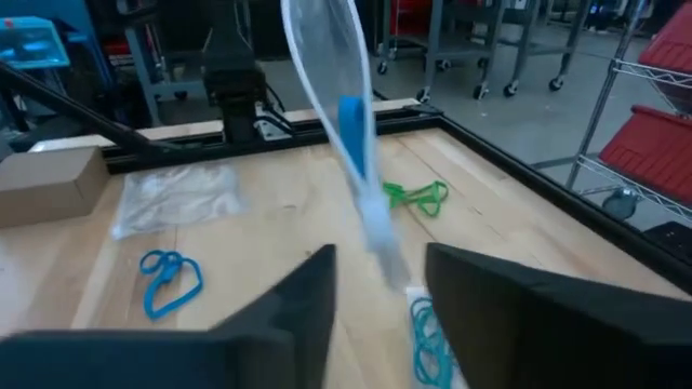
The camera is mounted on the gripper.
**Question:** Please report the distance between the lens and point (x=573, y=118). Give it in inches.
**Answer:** 108.3 inches

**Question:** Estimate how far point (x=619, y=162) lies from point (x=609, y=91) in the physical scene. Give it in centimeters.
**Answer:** 24.5 centimeters

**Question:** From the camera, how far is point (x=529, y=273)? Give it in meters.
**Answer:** 0.071 meters

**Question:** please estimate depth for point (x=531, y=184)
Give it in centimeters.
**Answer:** 48.3 centimeters

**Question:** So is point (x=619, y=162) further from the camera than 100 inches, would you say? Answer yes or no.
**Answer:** No

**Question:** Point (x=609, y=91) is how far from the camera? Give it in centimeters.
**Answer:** 115.4 centimeters

